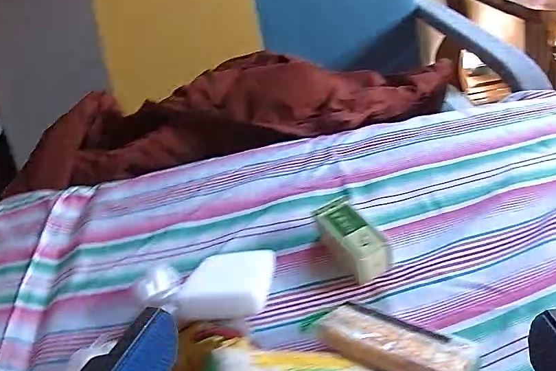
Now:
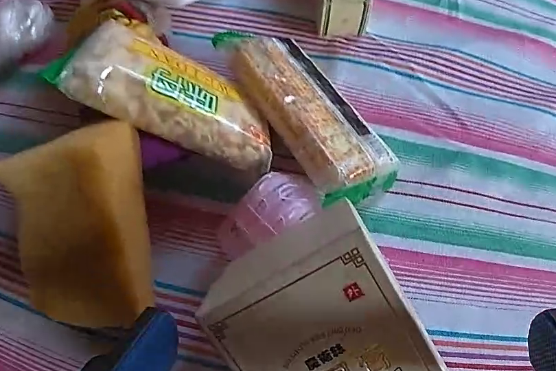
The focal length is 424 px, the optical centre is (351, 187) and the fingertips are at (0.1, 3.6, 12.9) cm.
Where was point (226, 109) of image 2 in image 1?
out of view
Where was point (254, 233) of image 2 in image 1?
out of view
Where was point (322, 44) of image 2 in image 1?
[368, 290]
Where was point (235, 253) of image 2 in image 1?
out of view
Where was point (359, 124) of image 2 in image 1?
[439, 336]
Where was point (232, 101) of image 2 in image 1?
[349, 367]
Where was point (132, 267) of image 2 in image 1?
out of view
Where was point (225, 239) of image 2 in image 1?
out of view
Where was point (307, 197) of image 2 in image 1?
out of view
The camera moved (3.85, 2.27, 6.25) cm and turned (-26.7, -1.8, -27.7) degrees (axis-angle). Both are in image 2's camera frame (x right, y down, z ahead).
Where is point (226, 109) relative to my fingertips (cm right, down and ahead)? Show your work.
Match in image 1: out of view, so can't triangulate
Depth ~ 17.7 cm
Right of the camera ~ -5.5 cm
Down from the camera ~ -3.4 cm
From the fingertips = (right, down, depth) - fingertips = (-5.5, -3.4, 17.7) - (0.1, 3.6, 12.9) = (-5.6, -7.0, 4.8) cm
Would the fingertips close on that exact spot? no
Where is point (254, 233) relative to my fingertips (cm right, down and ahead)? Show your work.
Match in image 1: out of view, so can't triangulate
Depth ~ 16.9 cm
Right of the camera = (x - centre x) * depth / focal length = (254 - 351) * 16.9 / 424 = -3.9 cm
Down from the camera = (y - centre y) * depth / focal length = (233 - 187) * 16.9 / 424 = 1.8 cm
From the fingertips = (right, down, depth) - fingertips = (-3.9, 1.8, 16.9) - (0.1, 3.6, 12.9) = (-4.0, -1.8, 4.0) cm
Would the fingertips close on that exact spot? no
